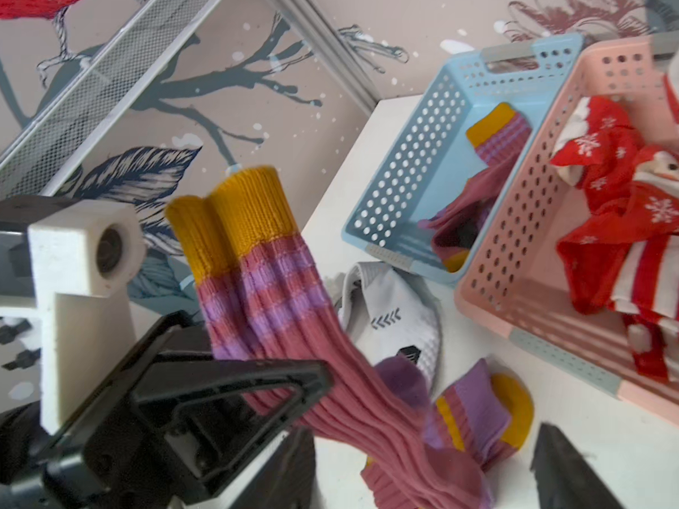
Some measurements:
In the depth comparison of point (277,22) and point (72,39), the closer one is point (72,39).
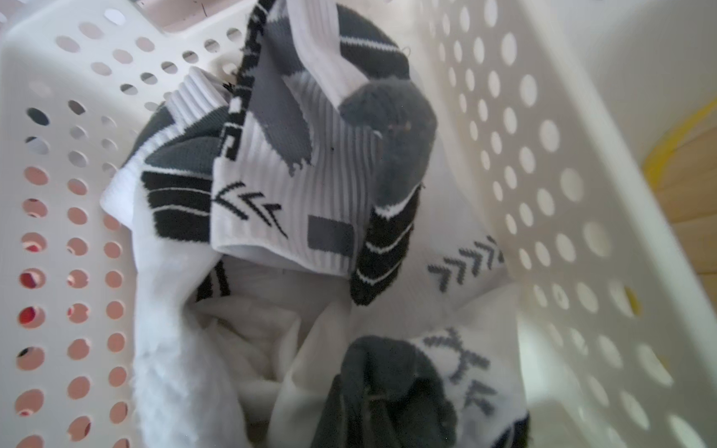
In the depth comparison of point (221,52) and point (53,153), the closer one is point (53,153).
